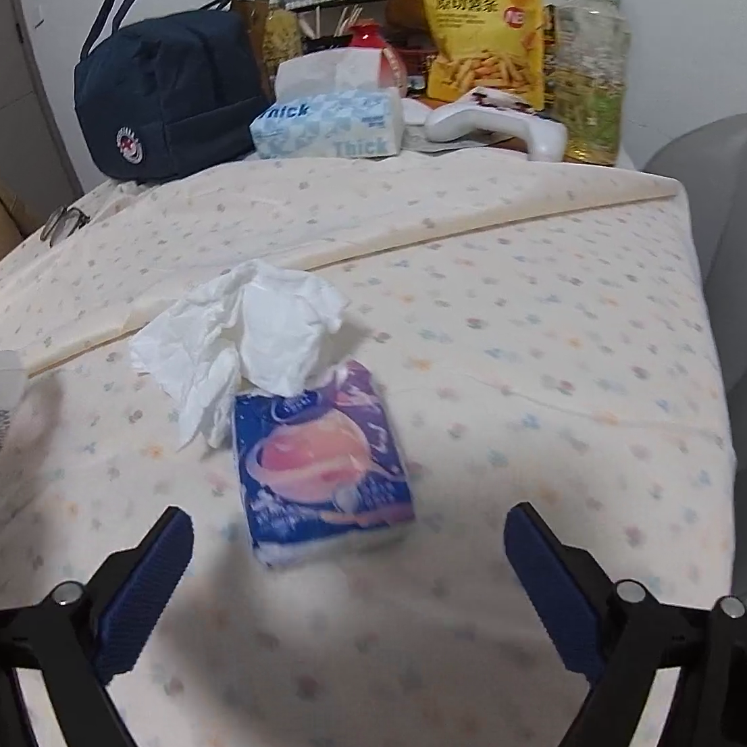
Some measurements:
Query: Reading the image from right to left, which do you come to first, the white controller or the crumpled white tissue?
Result: the white controller
Query: If I want a cropped picture showing the white controller without the crumpled white tissue, should I cut from the left or right side?
Result: left
Query: If a horizontal line swept up the image from its bottom edge, which would it touch first, the crumpled white tissue or the white controller?
Result: the crumpled white tissue
